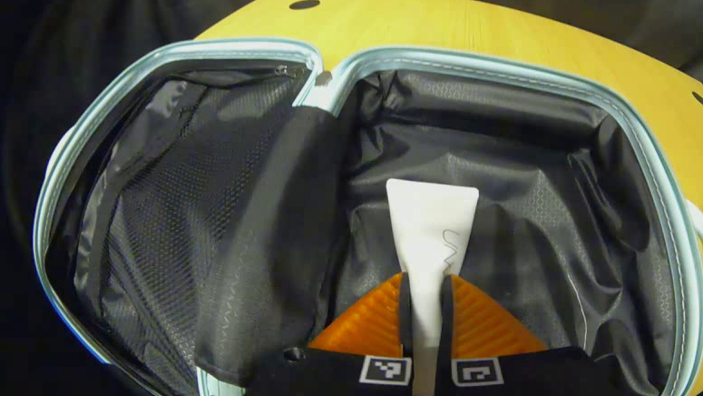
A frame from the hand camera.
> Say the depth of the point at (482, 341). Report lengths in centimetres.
8.2
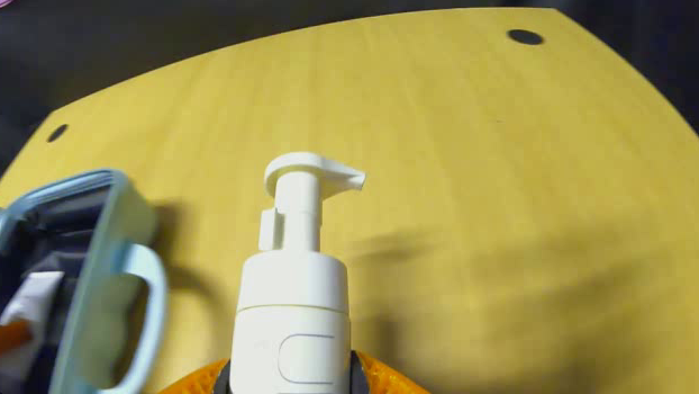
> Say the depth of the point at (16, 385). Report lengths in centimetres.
17.5
